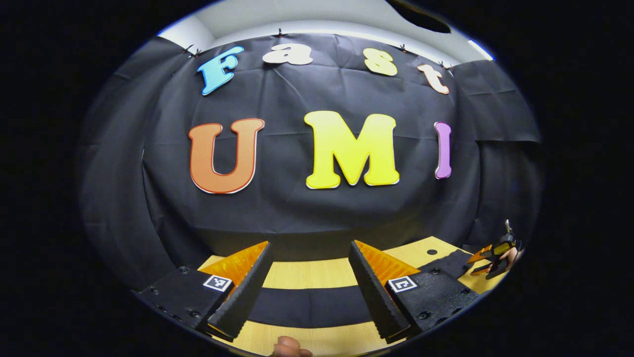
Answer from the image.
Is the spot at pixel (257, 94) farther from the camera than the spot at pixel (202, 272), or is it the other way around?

Out of the spot at pixel (257, 94) and the spot at pixel (202, 272), the one further from the camera is the spot at pixel (257, 94).

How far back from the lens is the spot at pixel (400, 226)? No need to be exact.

From the lens, the spot at pixel (400, 226) is about 61 cm away.

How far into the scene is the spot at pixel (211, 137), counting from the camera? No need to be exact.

The spot at pixel (211, 137) is at a depth of 47 cm.

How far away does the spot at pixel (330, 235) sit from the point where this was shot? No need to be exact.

The camera sees the spot at pixel (330, 235) at a depth of 56 cm.

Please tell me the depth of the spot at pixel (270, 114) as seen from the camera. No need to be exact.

In this image, the depth of the spot at pixel (270, 114) is roughly 50 cm.

